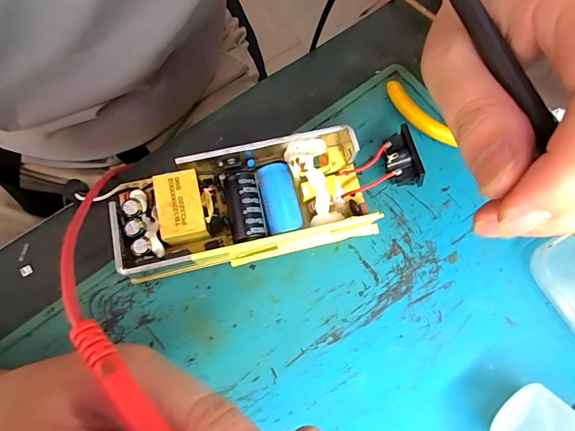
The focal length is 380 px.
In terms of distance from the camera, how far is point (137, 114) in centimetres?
39.0

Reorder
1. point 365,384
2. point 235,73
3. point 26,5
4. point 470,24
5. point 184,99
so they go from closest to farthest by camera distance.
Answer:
point 470,24 → point 365,384 → point 26,5 → point 184,99 → point 235,73

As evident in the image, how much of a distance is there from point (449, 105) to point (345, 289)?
112 millimetres

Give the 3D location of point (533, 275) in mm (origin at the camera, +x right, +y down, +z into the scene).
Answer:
(137, 34, 213)

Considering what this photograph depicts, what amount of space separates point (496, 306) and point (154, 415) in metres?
0.186

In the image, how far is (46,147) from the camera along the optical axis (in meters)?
0.392

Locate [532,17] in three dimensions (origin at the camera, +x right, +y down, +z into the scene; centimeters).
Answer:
(7.5, -6.0, 11.6)

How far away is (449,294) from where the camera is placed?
0.692 ft

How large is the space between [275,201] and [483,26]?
0.116 m

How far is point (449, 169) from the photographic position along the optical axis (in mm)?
229

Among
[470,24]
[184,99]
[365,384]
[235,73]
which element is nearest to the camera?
[470,24]

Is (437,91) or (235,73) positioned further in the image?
(235,73)

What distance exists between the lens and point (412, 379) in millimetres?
197

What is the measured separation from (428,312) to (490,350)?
0.121ft

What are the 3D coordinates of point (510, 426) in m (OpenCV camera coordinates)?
(0.103, 0.098, 0.177)

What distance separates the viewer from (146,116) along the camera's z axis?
40.4 cm

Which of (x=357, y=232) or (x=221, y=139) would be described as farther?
(x=221, y=139)

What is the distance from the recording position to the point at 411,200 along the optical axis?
0.735 feet

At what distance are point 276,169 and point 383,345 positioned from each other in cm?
10.9

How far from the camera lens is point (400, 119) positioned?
0.773 feet

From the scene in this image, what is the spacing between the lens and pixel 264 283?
20.9 centimetres

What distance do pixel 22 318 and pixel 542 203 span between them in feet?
0.779

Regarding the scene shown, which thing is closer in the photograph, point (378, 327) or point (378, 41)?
point (378, 327)
